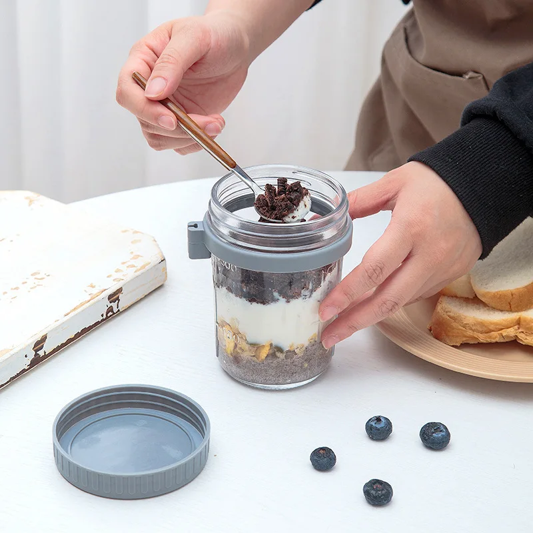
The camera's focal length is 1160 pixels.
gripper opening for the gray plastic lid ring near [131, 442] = 89 mm
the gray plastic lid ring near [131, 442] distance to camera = 663 mm
